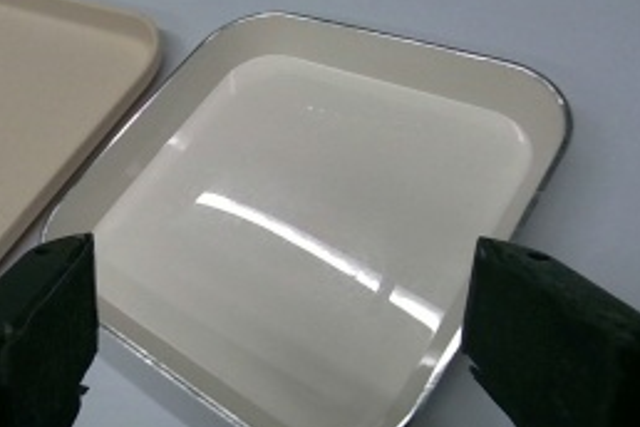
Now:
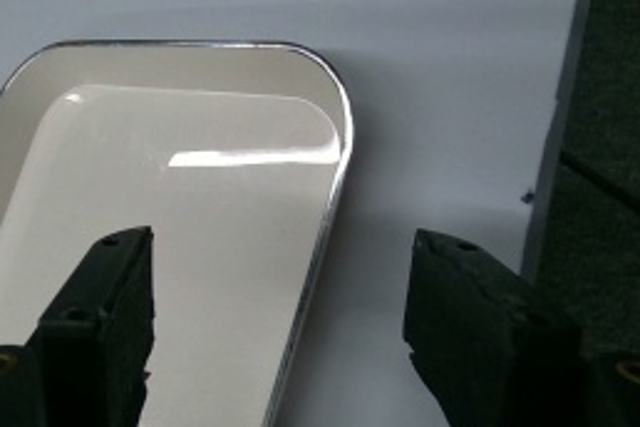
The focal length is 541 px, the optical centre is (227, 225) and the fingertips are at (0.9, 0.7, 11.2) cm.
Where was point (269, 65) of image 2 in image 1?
[489, 79]
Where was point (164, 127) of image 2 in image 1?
[352, 108]
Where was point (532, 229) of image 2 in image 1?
out of view
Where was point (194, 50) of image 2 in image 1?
[421, 50]
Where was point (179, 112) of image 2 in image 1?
[371, 99]
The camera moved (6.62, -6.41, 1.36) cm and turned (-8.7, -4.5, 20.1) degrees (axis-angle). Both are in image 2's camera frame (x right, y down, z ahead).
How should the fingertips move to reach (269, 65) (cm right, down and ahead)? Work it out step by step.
Same point in image 1: (489, 79)
Lens distortion: small
Without the rotation = (489, 79) rotated by (8.7, 4.5, -20.1) degrees = (473, -121)
Parallax in x = 473 - 269 = 204 px
Pixels from centre = 473 - 227 = 246 px
Depth = (focal length * move right - pixels from centre * move ahead) / parallax = (541 * 6.62 - 246 * 1.36) / 204 = (3581.42 - 334.56) / 204 = 3246.86 / 204 = 15.9 cm
Right of the camera = (x - centre x) * depth / focal length = (269 - 227) * 15.9 / 541 = 1.2 cm
Down from the camera = (y - centre y) * depth / focal length = (65 - 225) * 15.9 / 541 = -4.7 cm
Offset = (right, down, depth) - fingertips = (1.2, -4.7, 15.9) - (0.9, 0.7, 11.2) = (0.3, -5.4, 4.7) cm
Would the fingertips close on that exact spot? no
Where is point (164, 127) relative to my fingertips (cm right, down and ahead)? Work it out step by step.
Same point in image 1: (352, 108)
Lens distortion: small
Without the rotation = (352, 108) rotated by (8.7, 4.5, -20.1) degrees = (338, -30)
Parallax in x = 338 - 164 = 174 px
Pixels from centre = 338 - 227 = 111 px
Depth = (focal length * move right - pixels from centre * move ahead) / parallax = (541 * 6.62 - 111 * 1.36) / 174 = (3581.42 - 150.96) / 174 = 3430.46 / 174 = 19.7 cm
Right of the camera = (x - centre x) * depth / focal length = (164 - 227) * 19.7 / 541 = -2.3 cm
Down from the camera = (y - centre y) * depth / focal length = (127 - 225) * 19.7 / 541 = -3.6 cm
Offset = (right, down, depth) - fingertips = (-2.3, -3.6, 19.7) - (0.9, 0.7, 11.2) = (-3.2, -4.3, 8.5) cm
Would the fingertips close on that exact spot? no
